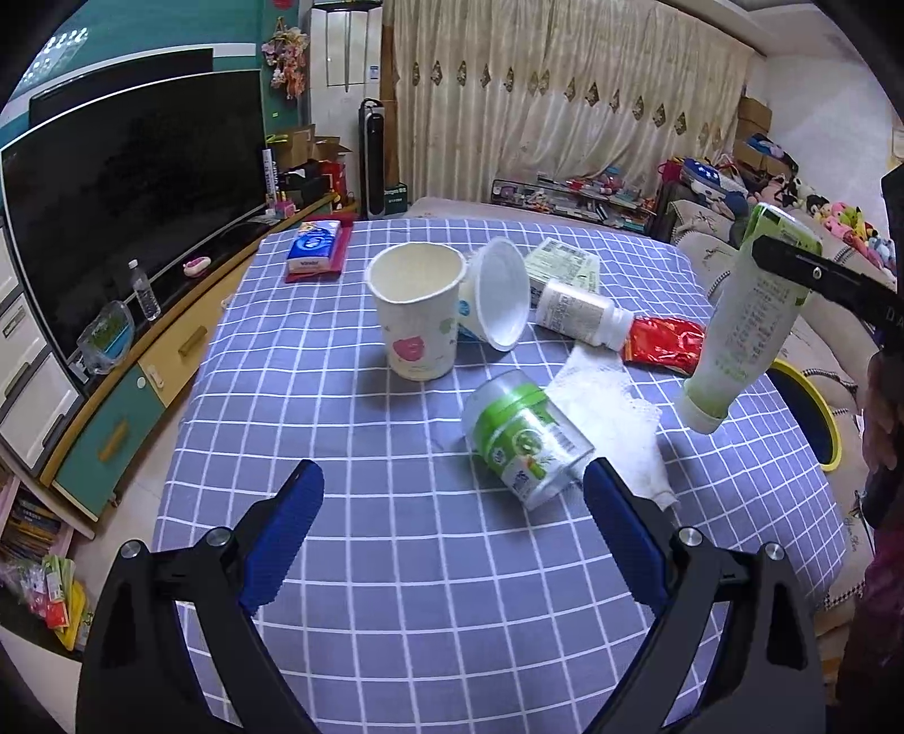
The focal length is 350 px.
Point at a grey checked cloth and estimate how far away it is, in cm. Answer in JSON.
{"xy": [434, 607], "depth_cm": 14.8}
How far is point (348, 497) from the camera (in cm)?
19.0
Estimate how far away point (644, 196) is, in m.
2.22
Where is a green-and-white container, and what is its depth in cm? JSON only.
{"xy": [519, 432], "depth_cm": 17.7}
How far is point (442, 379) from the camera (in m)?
0.26
